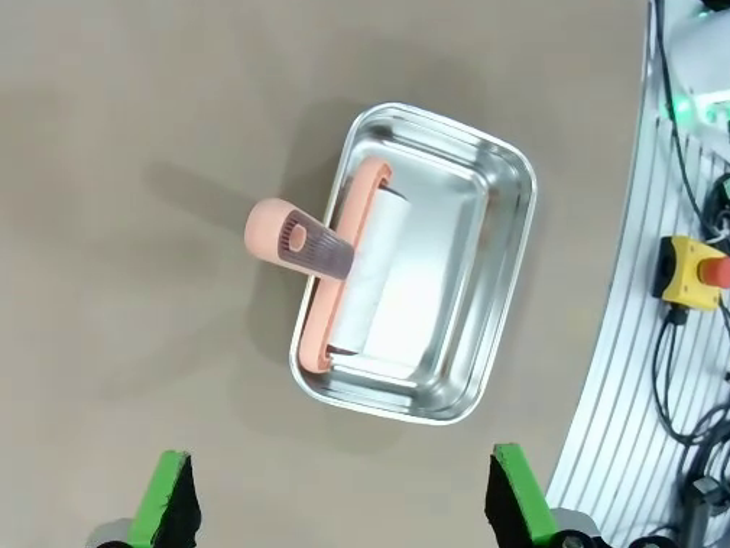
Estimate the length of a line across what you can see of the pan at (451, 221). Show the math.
True size ≈ 18.6 cm
Edges: (373, 414), (454, 121)
Size in pixels = √((454 − 373)² + (414 − 121)²) = 304 px
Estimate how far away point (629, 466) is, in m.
0.60
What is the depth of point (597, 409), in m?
0.58
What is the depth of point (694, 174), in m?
0.57
